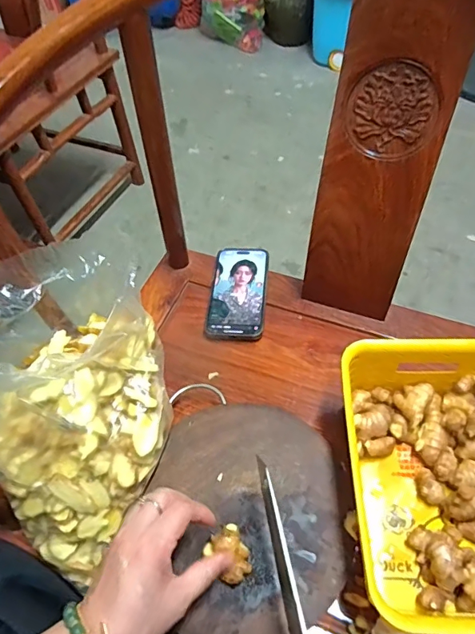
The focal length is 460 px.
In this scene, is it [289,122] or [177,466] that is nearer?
[177,466]

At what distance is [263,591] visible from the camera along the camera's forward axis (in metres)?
0.412

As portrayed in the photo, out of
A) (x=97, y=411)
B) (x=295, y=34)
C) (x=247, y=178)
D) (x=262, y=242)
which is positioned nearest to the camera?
(x=97, y=411)

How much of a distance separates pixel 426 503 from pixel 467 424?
3.67 inches

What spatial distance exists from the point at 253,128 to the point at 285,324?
3.732ft

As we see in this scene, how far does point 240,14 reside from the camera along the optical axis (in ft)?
5.888

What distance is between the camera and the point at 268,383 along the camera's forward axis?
578 mm

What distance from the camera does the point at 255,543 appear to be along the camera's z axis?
1.421 ft

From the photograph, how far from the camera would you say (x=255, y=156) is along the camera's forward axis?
1490 millimetres

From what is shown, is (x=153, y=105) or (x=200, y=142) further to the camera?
(x=200, y=142)

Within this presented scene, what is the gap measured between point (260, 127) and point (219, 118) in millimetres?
159

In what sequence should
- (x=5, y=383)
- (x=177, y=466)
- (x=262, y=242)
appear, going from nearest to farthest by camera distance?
(x=5, y=383) < (x=177, y=466) < (x=262, y=242)

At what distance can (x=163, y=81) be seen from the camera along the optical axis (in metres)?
1.808

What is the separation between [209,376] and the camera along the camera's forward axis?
0.587m

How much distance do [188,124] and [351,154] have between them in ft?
4.056

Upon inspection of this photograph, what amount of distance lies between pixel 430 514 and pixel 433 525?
0.016m

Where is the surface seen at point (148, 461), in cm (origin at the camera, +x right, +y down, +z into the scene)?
(-8.7, 14.1, 44.6)

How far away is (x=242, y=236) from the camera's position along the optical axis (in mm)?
1296

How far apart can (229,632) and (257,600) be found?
1.33 inches

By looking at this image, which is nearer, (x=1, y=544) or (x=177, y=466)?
(x=1, y=544)

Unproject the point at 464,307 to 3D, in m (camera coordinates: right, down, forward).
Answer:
(0.546, -0.022, 1.098)

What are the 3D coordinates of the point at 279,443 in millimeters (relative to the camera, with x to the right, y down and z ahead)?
(45, 135, 490)

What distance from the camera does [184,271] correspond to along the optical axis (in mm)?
692
